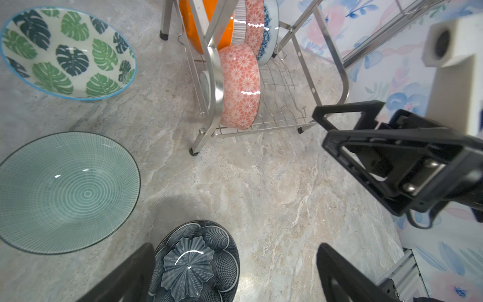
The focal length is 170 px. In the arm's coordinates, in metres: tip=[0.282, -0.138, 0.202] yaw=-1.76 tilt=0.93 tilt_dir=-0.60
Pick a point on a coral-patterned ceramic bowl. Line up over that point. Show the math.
Coral-patterned ceramic bowl: pixel (237, 57)
Where the gripper would land: (180, 236)
Offset right in the picture: about 0.027 m
Offset up in the picture: about 0.196 m
Picture right, in the arm's axes = (cos(yaw), sin(yaw)) = (cos(-1.76), sin(-1.76)) = (-0.188, -0.982)
Picture up, in the arm's axes = (-sin(yaw), cos(yaw)) = (0.982, -0.188)
Move = offset right * picture right + offset up * picture up = 0.027 * (-0.188, -0.982) + 0.196 * (0.982, -0.188) = (0.187, -0.063) m
Target = tip + move = (0.282, -0.138) + (0.187, -0.063) = (0.469, -0.201) m
Distance to move = sqrt(0.187^2 + (-0.063)^2) = 0.197 m
Lined up already (within 0.02 m)? 0.197 >= 0.02, so no
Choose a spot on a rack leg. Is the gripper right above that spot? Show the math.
Rack leg: pixel (168, 11)
Where the gripper would land: (180, 236)
Offset right in the picture: about -0.061 m
Offset up in the picture: about 0.333 m
Picture right, in the arm's axes = (cos(yaw), sin(yaw)) = (cos(-1.76), sin(-1.76)) = (-0.188, -0.982)
Picture up, in the arm's axes = (-sin(yaw), cos(yaw)) = (0.982, -0.188)
Move = offset right * picture right + offset up * picture up = -0.061 * (-0.188, -0.982) + 0.333 * (0.982, -0.188) = (0.338, -0.003) m
Target = tip + move = (0.282, -0.138) + (0.338, -0.003) = (0.620, -0.141) m
Distance to move = sqrt(0.338^2 + (-0.003)^2) = 0.338 m
Lined up (within 0.02 m)? 0.338 >= 0.02, so no
